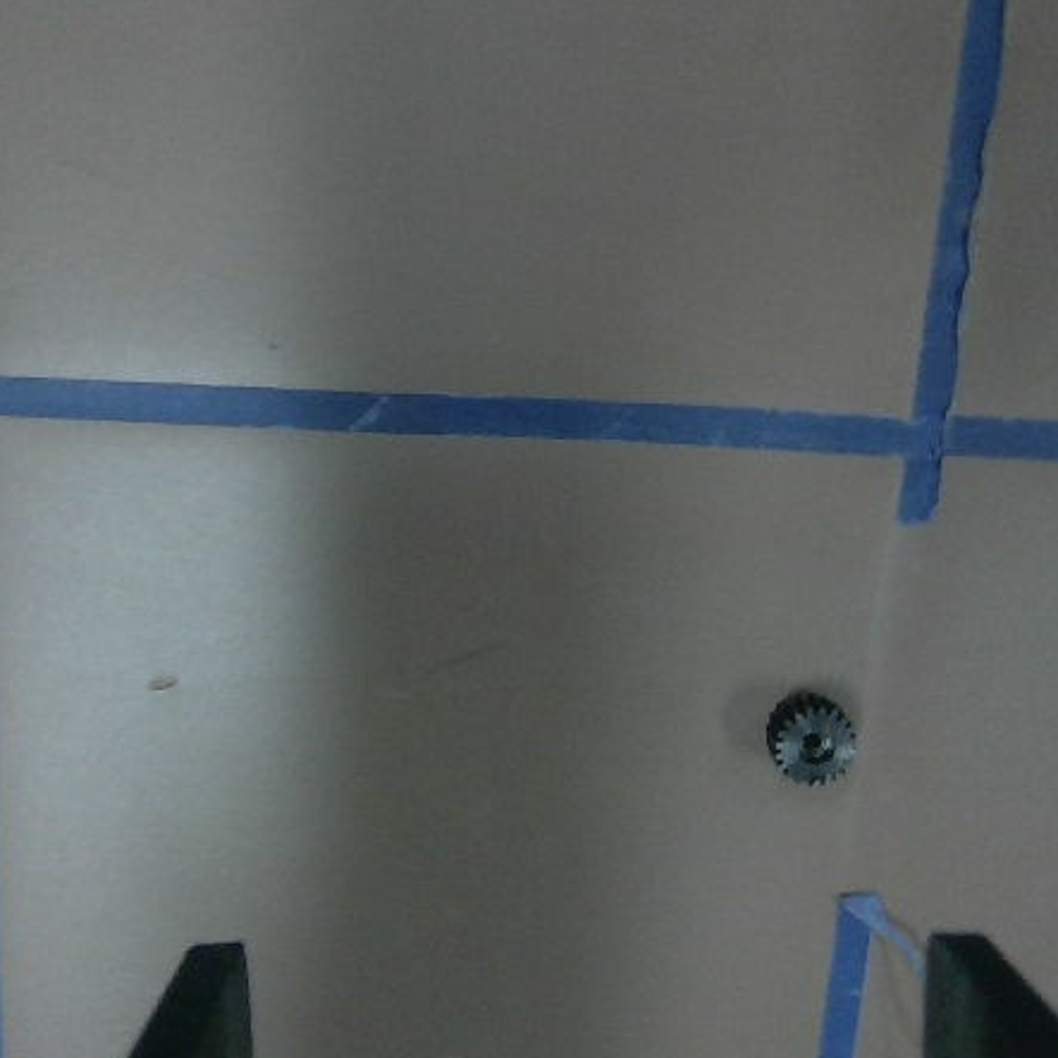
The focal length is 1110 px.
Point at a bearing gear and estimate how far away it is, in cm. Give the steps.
Location: (813, 743)
Edge pixels: (790, 695), (831, 779)
Size in pixels = sqrt((831 - 790)^2 + (779 - 695)^2) = 93 px
Physical size: about 2.4 cm
Depth = focal length * physical size / size in pixels = 1110 * 2.4 / 93 = 28.6 cm
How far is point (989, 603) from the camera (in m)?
0.285
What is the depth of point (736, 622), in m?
0.287
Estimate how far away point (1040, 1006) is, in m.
0.122
